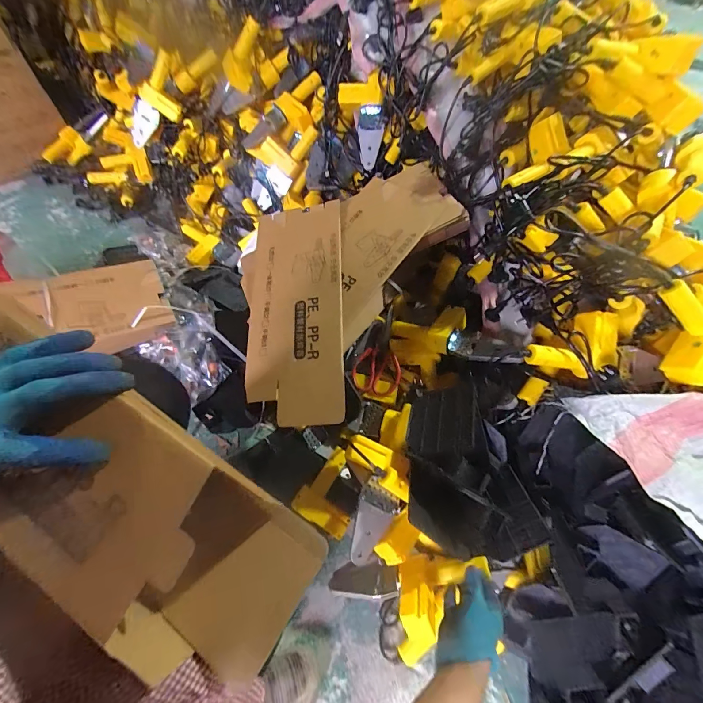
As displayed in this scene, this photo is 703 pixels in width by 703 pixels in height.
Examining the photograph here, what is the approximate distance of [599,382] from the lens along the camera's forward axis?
57.2 centimetres

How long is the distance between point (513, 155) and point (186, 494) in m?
0.805

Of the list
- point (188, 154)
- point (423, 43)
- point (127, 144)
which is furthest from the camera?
point (127, 144)

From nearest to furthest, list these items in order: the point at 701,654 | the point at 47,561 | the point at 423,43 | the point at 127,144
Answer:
the point at 47,561, the point at 701,654, the point at 423,43, the point at 127,144

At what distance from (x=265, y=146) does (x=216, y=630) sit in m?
1.110

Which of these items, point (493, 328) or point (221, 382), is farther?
point (221, 382)

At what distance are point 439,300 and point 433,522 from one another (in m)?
0.531

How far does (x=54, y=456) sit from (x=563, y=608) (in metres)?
0.702

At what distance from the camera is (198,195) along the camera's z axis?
3.813ft

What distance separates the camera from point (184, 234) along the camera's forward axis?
112.5 centimetres

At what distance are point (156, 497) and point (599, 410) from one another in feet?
2.005

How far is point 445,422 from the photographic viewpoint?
0.590 metres

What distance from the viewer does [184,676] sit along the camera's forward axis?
26.4cm

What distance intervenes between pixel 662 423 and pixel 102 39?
1.736 metres

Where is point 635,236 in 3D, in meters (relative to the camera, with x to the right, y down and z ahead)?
(0.449, -0.182, 0.545)

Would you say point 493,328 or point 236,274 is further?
point 236,274

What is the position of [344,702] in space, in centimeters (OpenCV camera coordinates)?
(-1.1, 56.8, 55.8)

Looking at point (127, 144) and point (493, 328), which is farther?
point (127, 144)

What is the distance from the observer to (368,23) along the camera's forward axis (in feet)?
2.625

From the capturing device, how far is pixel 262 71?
98.7 cm

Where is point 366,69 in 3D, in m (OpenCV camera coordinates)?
(0.037, -0.683, 0.835)

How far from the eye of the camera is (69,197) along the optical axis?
1288 millimetres

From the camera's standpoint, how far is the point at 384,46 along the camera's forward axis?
794 mm
